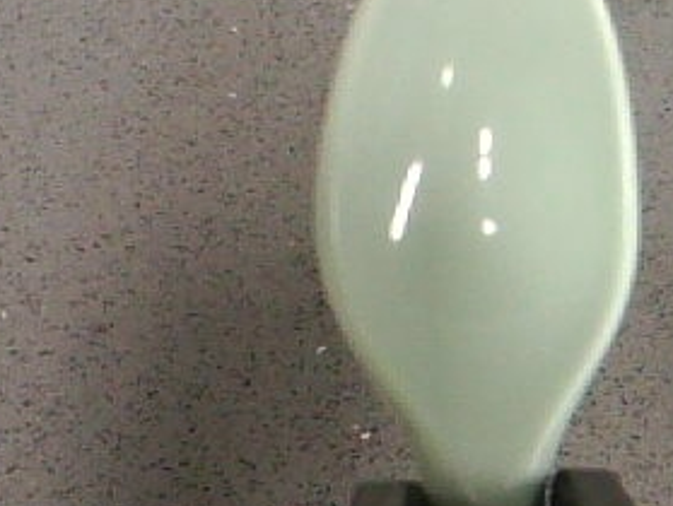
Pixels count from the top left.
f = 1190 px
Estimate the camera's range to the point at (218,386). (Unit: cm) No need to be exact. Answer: I'd say 44 centimeters.
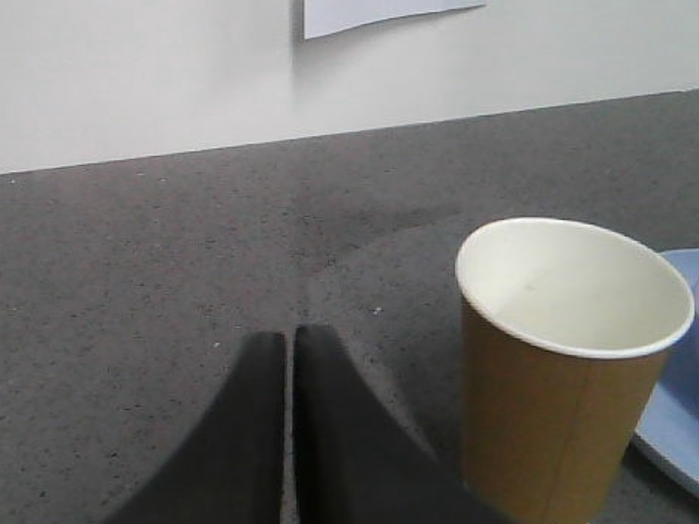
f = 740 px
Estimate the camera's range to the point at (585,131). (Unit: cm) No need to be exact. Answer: I'd say 73 centimeters.
